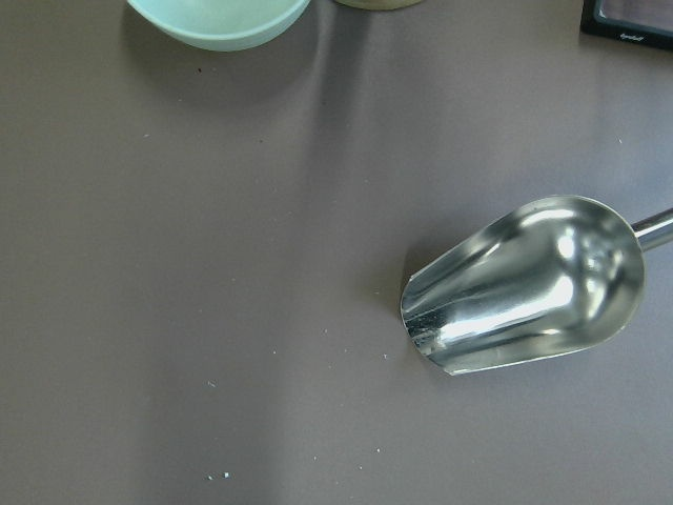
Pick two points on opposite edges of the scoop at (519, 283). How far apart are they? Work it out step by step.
True size: about 15.3 cm
Edge pixels: (401, 310), (643, 256)
Apparent size = sqrt((643 - 401)^2 + (310 - 256)^2) = 248 px
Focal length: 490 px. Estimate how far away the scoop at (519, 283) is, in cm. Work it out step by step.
Depth = focal length * true size / apparent size = 490 * 15.3 / 248 = 30.2 cm
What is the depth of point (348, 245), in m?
0.33
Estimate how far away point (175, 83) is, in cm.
33.6
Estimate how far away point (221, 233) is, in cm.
33.1
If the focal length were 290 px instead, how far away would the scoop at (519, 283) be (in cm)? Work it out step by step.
Depth = focal length * true size / apparent size = 290 * 15.3 / 248 = 17.9 cm
